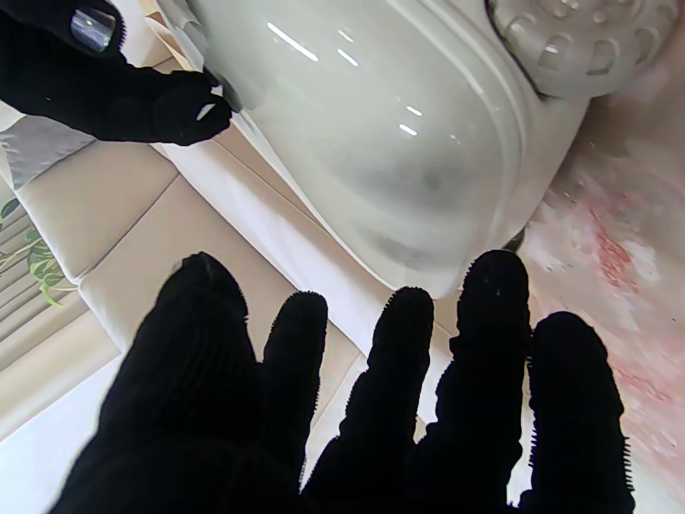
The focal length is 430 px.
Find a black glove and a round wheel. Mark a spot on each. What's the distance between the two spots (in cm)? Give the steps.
Black glove: at (63, 82), depth ≈ 19.4 cm
Round wheel: at (585, 43), depth ≈ 12.5 cm
Offset in the image plane ≈ 19.7 cm
Depth offset = 19.4 - 12.5 = 6.9 cm
Straight-line distance = sqrt(offset in the image plane^2 + depth offset^2) = sqrt(19.7^2 + 6.9^2) = 20.9 cm
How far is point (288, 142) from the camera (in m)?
0.21
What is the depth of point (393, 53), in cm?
13.8
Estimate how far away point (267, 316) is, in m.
0.53
